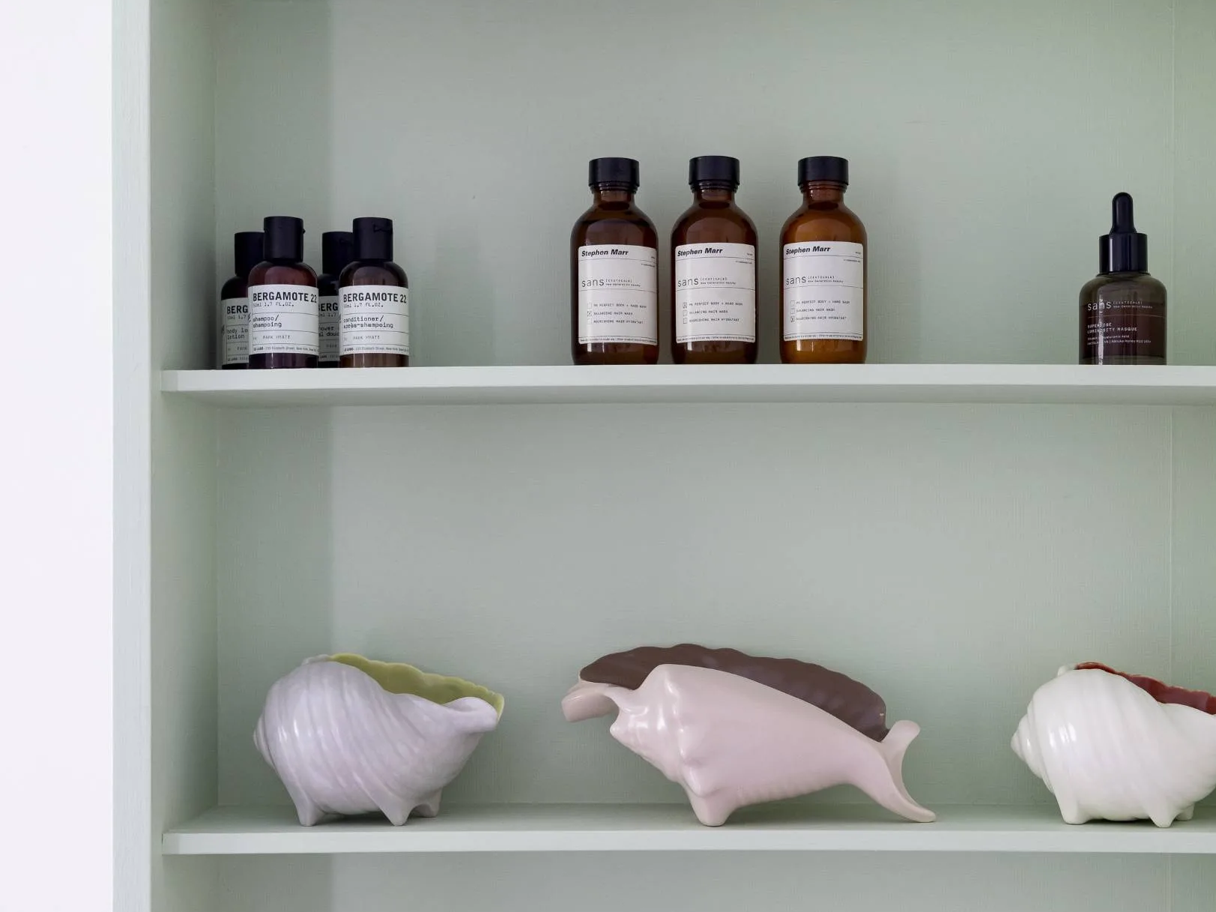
Could a parallel gripper set to 0.088 feet close around the dropper bottle @ [1122, 297]?
A. No
B. Yes
Answer: A.
How far are the white ceramic conch shell @ [746, 742] and the dropper bottle @ [1122, 297] from each other? Roughly is fine.
Answer: 1 foot
Pick the larger object: the dropper bottle @ [1122, 297] or the white ceramic conch shell @ [746, 742].
A. the dropper bottle
B. the white ceramic conch shell
Answer: B.
